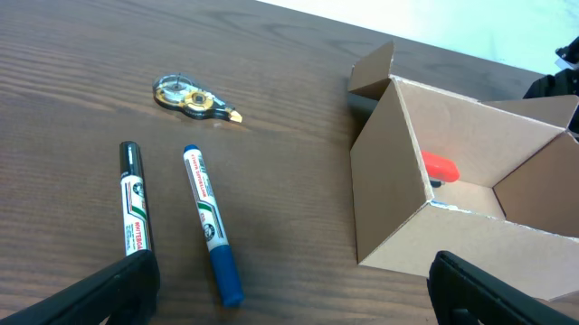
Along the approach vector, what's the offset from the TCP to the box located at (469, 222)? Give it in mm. approximately 79 millimeters
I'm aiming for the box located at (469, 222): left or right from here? right
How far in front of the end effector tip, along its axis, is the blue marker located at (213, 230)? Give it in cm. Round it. approximately 10 centimeters
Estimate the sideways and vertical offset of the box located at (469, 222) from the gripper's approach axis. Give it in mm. 113 millimeters right, then 43 millimeters down
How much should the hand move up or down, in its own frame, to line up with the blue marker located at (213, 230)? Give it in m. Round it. 0.07 meters down
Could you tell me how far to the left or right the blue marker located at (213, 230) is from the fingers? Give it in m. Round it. 0.06 meters left
